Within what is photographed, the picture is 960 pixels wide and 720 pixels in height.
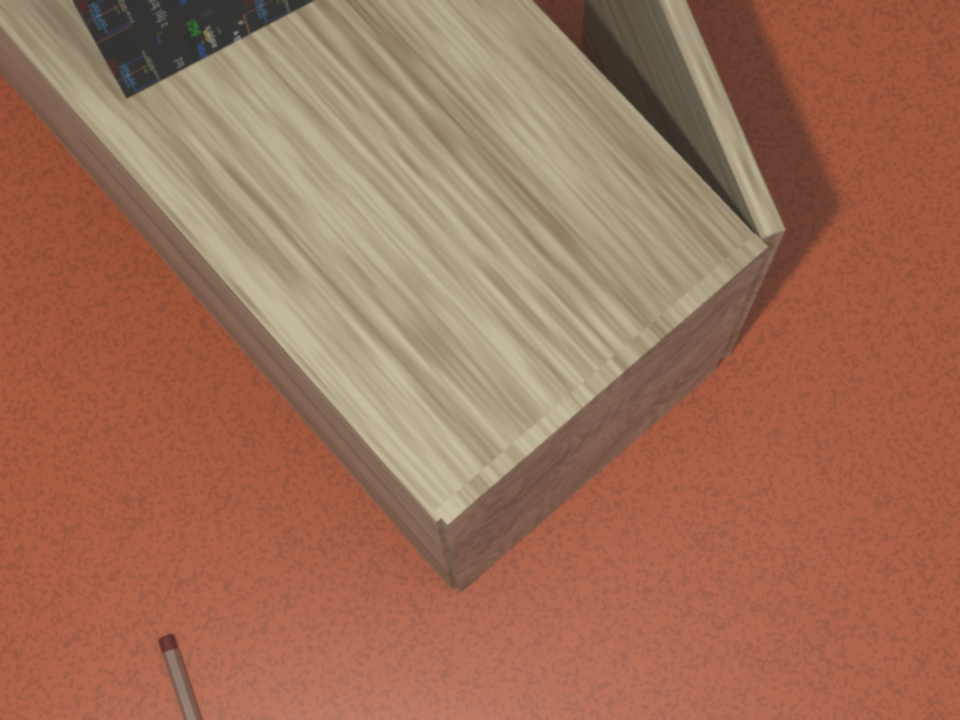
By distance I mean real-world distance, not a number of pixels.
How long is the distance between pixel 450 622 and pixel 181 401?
0.771ft

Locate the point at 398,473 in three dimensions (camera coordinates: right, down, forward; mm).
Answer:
(-42, 59, 1067)

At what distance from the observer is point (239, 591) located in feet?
4.426

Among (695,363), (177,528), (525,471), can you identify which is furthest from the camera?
(177,528)

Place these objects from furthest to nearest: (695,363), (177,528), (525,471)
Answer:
(177,528), (695,363), (525,471)

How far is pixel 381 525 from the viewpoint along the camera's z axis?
4.455 feet

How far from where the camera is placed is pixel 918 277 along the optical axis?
139.2cm

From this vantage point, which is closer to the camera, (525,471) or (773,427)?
(525,471)

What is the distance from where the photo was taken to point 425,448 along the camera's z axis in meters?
1.070

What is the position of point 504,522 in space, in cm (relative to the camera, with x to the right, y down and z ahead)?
(1.5, 9.7, 121.7)

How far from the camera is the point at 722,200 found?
3.785ft

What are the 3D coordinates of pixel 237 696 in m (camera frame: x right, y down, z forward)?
(-0.158, 0.219, 1.333)

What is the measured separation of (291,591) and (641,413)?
265 mm

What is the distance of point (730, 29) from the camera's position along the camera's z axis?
1.435 metres

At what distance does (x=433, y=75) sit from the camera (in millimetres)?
1117

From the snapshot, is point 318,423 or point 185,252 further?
point 318,423

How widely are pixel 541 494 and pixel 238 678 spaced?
9.93 inches

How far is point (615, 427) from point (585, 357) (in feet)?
0.540

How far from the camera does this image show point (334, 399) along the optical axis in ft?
3.532

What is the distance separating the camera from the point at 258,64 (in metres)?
1.120

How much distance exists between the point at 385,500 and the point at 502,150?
26.3 cm

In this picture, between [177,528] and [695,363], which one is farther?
[177,528]

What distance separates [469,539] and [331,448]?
200 millimetres
